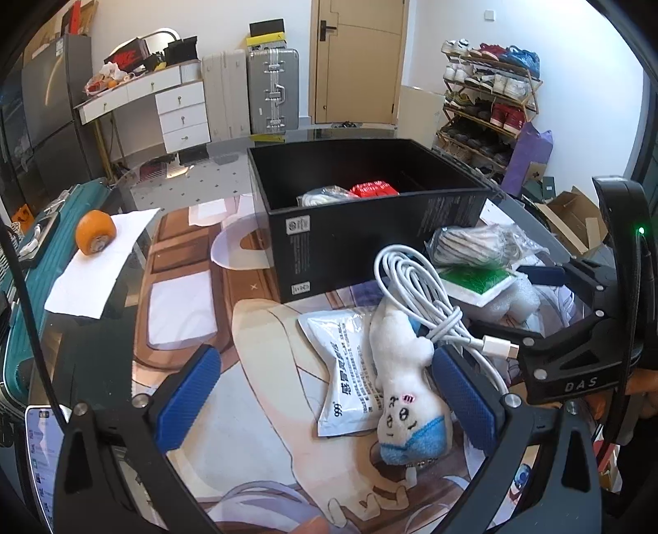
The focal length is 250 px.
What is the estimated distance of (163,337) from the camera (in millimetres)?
148

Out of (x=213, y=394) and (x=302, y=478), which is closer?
(x=302, y=478)

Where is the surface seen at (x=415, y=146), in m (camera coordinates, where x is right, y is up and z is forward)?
(0.095, 0.137, 0.237)

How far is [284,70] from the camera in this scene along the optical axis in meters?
1.264

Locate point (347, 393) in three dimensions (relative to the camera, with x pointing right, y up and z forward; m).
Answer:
(0.011, -0.064, 0.123)

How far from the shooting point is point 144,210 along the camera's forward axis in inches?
10.41

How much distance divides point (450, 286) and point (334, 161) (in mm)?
163

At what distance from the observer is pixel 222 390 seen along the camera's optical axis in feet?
0.424

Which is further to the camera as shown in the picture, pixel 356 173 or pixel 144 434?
pixel 356 173

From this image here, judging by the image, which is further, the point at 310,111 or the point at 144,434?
the point at 310,111

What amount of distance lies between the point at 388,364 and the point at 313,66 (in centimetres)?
240.8

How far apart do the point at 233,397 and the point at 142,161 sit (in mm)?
2260

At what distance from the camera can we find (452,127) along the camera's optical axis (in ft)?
4.768

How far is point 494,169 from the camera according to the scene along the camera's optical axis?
50.22 inches

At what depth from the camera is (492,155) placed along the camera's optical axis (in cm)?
117.9

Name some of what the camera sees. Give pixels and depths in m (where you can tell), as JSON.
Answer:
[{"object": "white bag", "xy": [325, 194], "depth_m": 0.227}, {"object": "phone", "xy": [39, 451]}, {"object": "teal suitcase", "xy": [25, 280]}, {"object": "shoe rack", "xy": [490, 103], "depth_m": 1.089}, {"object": "white sachet", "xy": [345, 369], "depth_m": 0.134}, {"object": "black box", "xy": [369, 229], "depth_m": 0.155}]

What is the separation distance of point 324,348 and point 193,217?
8.19 inches

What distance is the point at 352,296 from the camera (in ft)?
0.604
